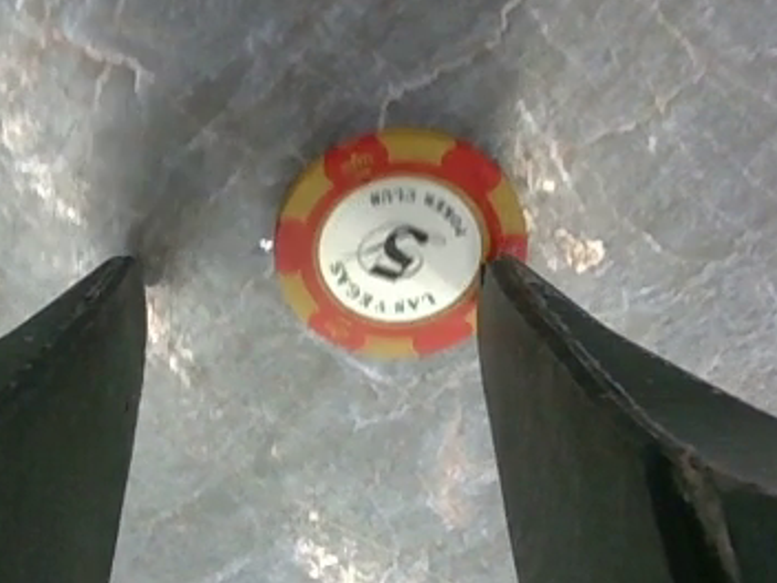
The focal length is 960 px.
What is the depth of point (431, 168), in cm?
14.4
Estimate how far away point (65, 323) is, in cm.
11.1
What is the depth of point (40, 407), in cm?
9.3
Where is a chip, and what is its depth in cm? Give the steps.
Pixel: (398, 217)
Edge pixels: (331, 340), (460, 139)
Apparent size = √((460 - 331)² + (340 - 139)²) = 239 px
Actual size ≈ 3.9 cm
Distance = focal length × actual size / apparent size = 960 × 3.9 / 239 = 15.7 cm
